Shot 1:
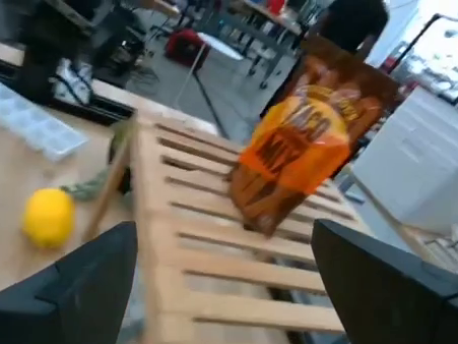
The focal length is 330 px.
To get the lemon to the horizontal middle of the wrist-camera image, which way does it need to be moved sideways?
right

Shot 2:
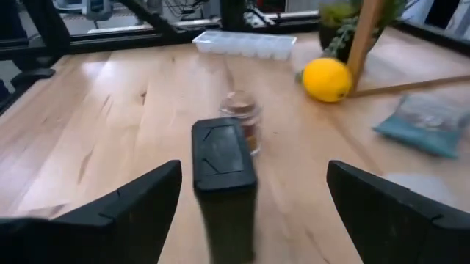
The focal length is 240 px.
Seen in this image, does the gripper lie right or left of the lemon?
left

